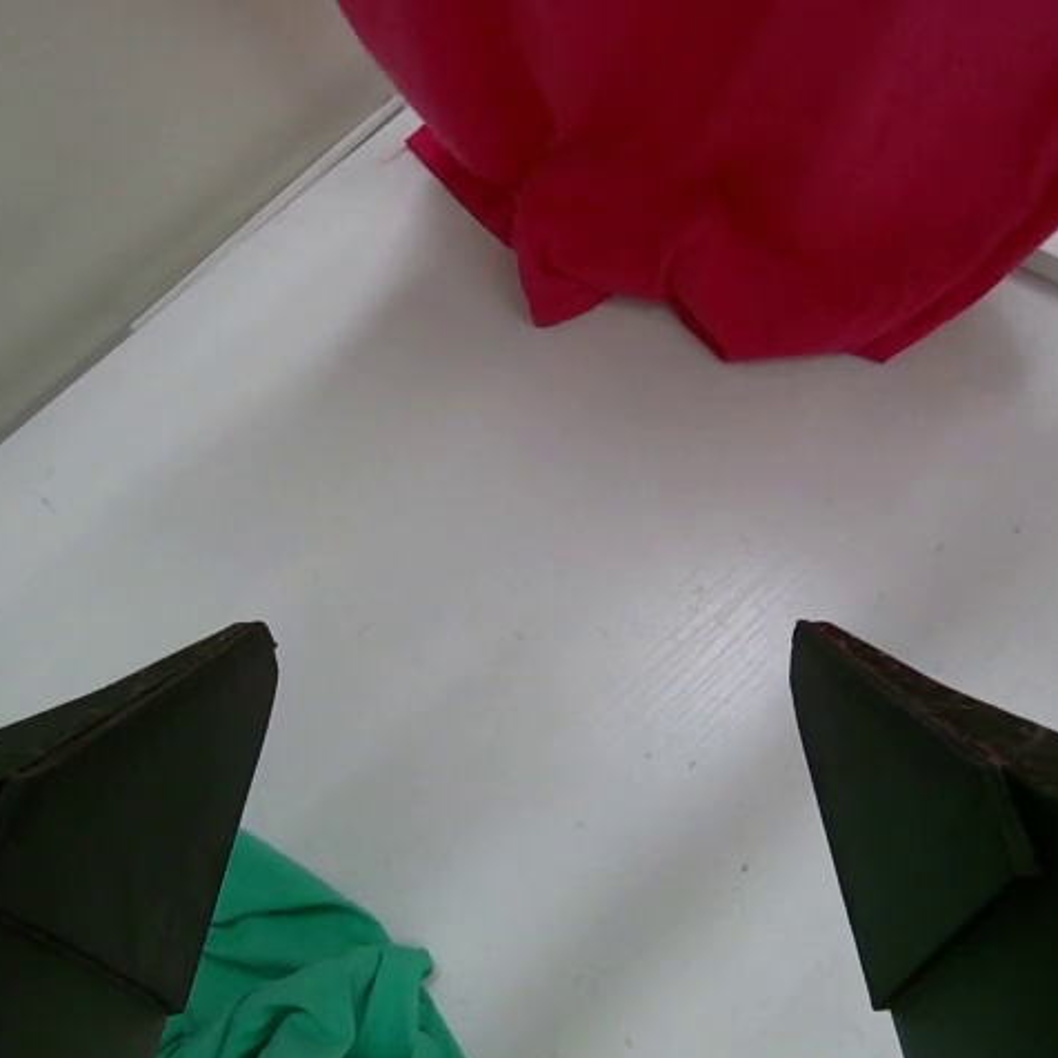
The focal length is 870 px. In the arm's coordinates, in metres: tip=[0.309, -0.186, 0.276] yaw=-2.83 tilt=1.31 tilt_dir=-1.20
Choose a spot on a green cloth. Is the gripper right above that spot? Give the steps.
Green cloth: at (303, 983)
Going straight down, the gripper lands at: (675, 817)
Offset right in the picture ≈ -0.149 m
Offset up in the picture ≈ -0.065 m
Picture right, in the arm's axes = (cos(yaw), sin(yaw)) = (cos(-2.83), sin(-2.83)) = (-0.952, -0.307)
Picture up, in the arm's axes = (-sin(yaw), cos(yaw)) = (0.307, -0.952)
Move = offset right × picture right + offset up × picture up = -0.149 × (-0.952, -0.307) + (-0.065) × (0.307, -0.952) = (0.122, 0.108) m
Goal = tip + move = (0.309, -0.186) + (0.122, 0.108) = (0.431, -0.078) m
Length of the move = √(0.122² + 0.108²) = 0.163 m
Lined up (within 0.02 m)? 0.163 ≥ 0.02, so no
